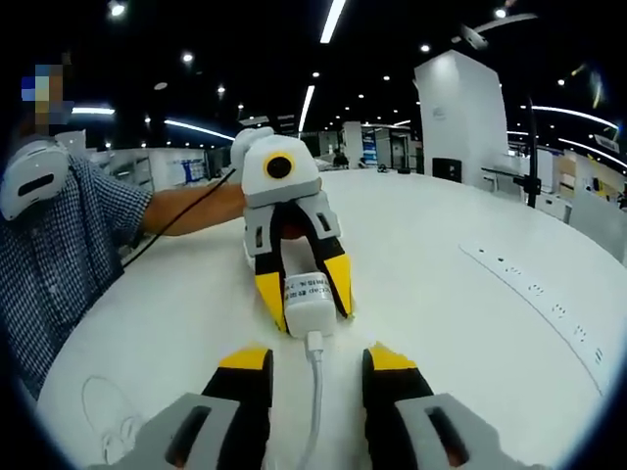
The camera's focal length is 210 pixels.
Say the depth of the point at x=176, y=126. about 3.952 metres
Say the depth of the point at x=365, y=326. about 0.159 metres
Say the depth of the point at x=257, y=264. about 0.178 metres
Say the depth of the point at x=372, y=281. about 0.217 metres
